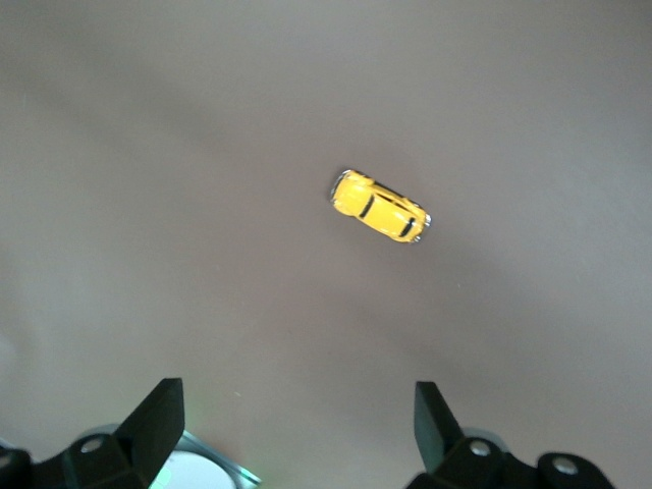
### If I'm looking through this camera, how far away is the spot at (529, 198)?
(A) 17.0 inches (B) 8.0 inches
A

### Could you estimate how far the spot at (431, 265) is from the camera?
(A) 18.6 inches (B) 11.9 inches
A

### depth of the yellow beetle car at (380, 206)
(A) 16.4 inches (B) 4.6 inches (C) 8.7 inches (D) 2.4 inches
A

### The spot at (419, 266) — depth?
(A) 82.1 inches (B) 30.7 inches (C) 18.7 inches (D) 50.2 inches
C

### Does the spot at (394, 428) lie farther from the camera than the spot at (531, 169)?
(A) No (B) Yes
B

